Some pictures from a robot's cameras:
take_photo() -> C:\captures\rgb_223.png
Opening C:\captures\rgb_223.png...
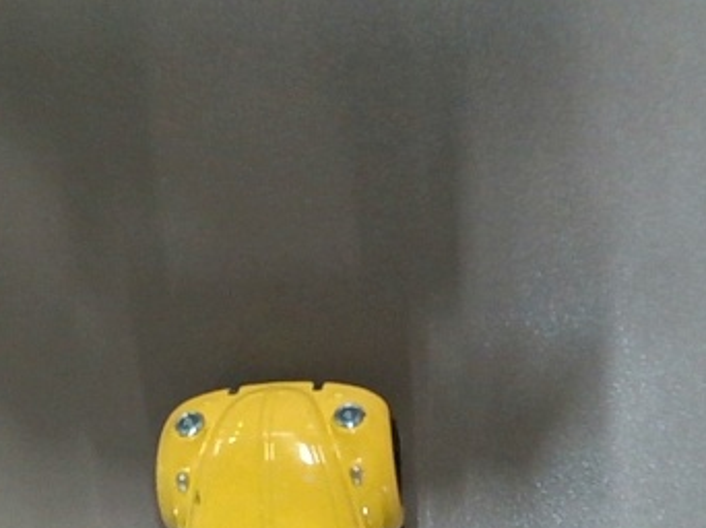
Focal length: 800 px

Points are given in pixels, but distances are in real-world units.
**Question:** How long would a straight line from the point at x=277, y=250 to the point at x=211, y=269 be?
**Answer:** 1.4 cm.

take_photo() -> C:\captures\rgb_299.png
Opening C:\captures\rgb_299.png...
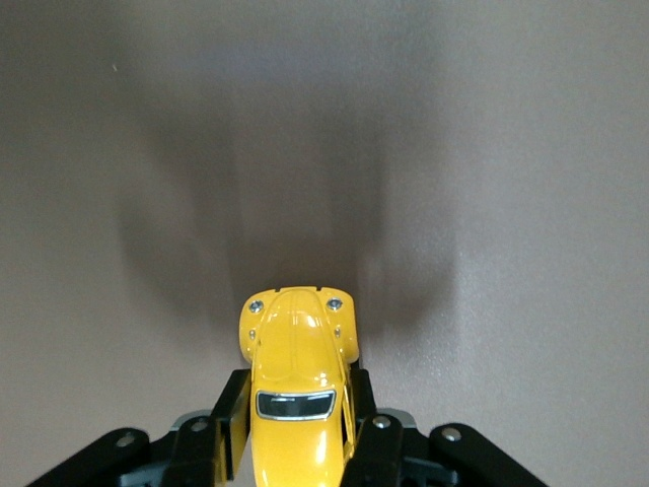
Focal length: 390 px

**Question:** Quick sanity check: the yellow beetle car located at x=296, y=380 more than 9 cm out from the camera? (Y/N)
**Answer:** Y.

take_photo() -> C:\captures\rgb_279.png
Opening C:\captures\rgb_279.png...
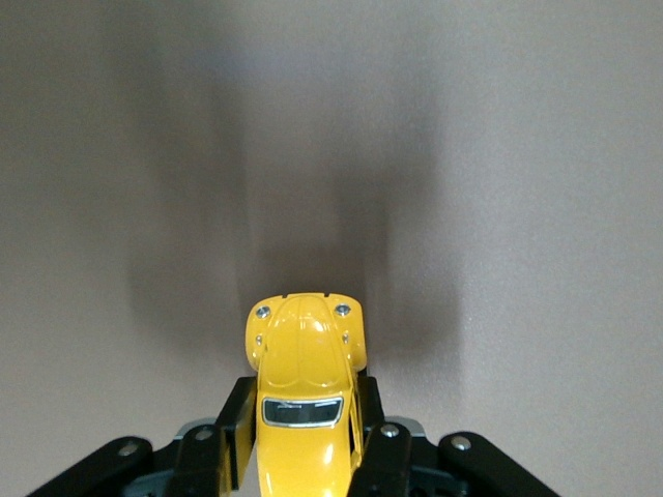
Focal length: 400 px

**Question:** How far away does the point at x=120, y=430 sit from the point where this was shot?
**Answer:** 18.0 cm.

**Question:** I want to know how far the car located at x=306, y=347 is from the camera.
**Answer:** 13.3 cm.

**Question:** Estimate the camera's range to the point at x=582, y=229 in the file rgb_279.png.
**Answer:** 15.4 cm.

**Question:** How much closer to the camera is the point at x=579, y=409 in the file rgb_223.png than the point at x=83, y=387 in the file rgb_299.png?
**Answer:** 2.4 cm.

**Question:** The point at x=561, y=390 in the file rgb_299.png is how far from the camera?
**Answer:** 15.8 cm.

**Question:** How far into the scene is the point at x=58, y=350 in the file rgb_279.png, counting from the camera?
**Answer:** 17.8 cm.

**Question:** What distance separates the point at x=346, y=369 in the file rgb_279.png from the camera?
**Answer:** 13.4 cm.

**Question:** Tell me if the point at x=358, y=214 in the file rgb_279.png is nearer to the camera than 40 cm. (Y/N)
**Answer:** Y.

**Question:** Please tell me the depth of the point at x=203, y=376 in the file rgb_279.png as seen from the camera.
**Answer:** 17.4 cm.

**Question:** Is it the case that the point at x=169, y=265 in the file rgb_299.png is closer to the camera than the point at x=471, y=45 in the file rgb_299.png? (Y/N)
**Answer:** N.

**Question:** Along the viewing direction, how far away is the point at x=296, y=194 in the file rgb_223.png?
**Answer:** 15.7 cm.

